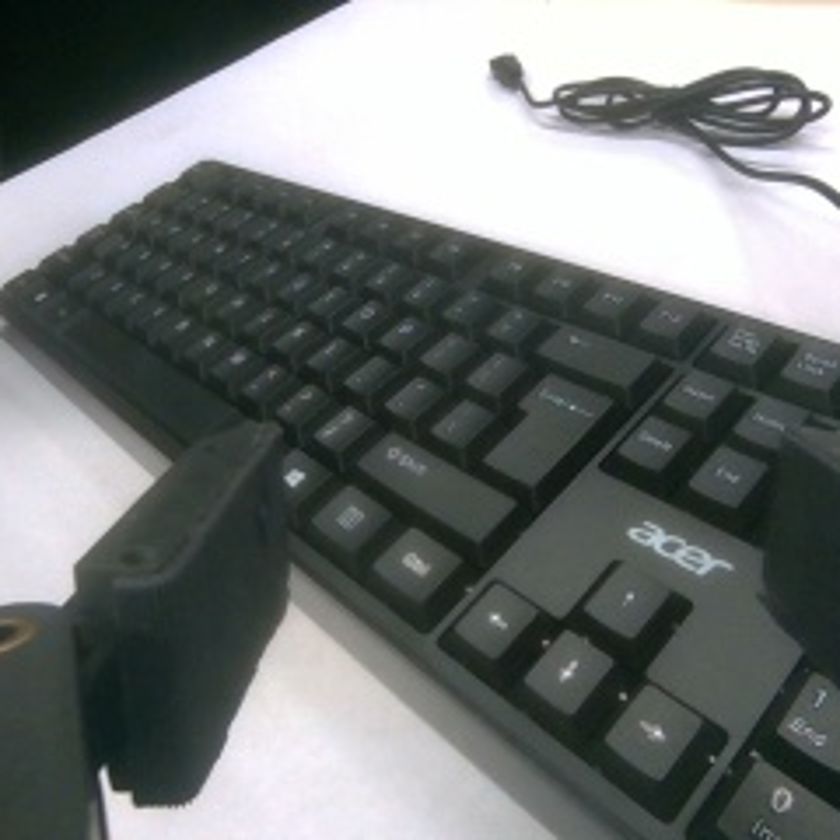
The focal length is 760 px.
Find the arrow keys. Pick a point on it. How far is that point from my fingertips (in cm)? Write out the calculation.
Where the fingertips would meet: at (517, 464), depth ≈ 11.2 cm
Arrow keys: at (575, 645), depth ≈ 15.1 cm
Ahead = object depth − fingertip depth = 15.1 − 11.2 = 3.9 cm
Right of the fingertips ≈ 1.5 cm
Down from the fingertips ≈ 3.8 cm
Straight-line distance = √(ahead² + right² + down²) = √(3.9² + 1.5² + 3.8²) = 5.6 cm
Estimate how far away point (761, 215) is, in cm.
27.6
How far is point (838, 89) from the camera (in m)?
0.331
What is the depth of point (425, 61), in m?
0.483
